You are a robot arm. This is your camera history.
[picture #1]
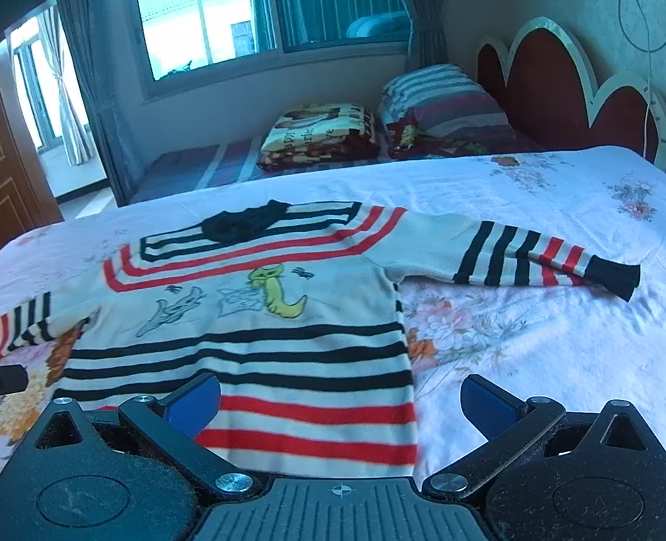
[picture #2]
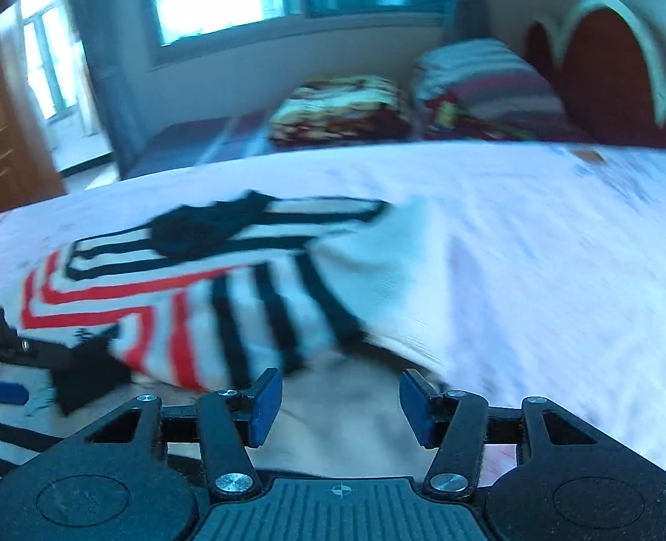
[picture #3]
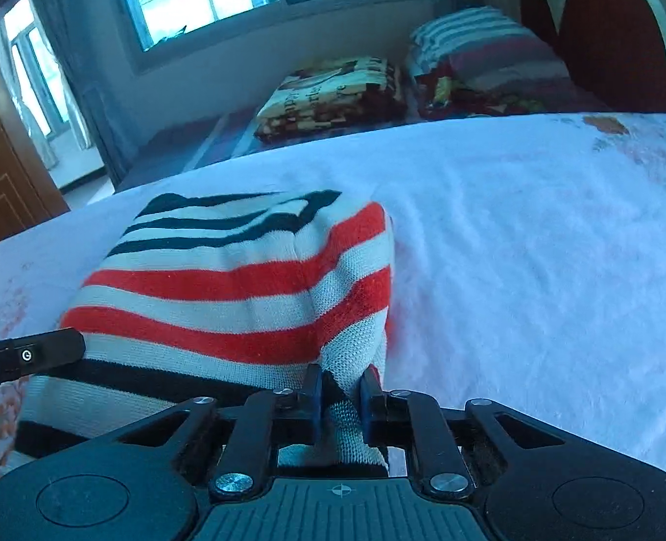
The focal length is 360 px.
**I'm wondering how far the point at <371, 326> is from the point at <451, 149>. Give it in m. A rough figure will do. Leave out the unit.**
0.3

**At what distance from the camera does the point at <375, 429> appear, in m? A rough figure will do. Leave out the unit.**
0.1

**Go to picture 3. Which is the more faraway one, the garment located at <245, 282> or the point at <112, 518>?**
garment located at <245, 282>

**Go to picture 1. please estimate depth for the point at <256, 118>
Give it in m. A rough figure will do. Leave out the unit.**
2.0

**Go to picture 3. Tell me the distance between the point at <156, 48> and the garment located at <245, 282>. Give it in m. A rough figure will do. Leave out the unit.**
2.0

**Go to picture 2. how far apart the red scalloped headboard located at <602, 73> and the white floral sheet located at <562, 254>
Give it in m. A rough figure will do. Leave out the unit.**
1.3

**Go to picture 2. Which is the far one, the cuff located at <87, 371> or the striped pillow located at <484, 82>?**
striped pillow

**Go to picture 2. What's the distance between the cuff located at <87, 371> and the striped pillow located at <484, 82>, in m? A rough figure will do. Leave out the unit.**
1.4

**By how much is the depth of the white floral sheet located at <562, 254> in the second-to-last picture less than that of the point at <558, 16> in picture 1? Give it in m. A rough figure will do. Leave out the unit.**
0.8

